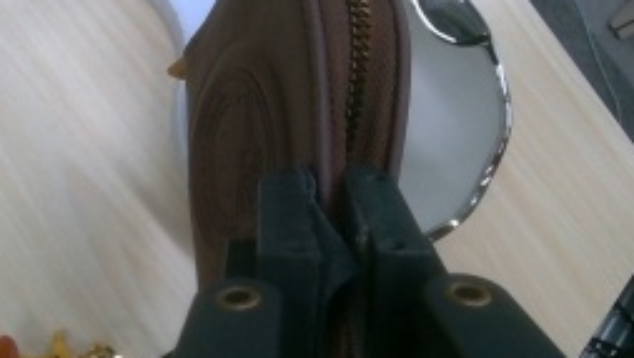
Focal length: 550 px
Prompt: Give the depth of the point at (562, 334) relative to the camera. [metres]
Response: 0.364 m

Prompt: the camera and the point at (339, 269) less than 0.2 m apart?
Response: yes

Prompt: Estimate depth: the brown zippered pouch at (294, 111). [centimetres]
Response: 11.4 cm

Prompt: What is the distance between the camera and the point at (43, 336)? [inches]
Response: 9.1 in

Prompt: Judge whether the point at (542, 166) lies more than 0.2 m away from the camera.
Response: yes

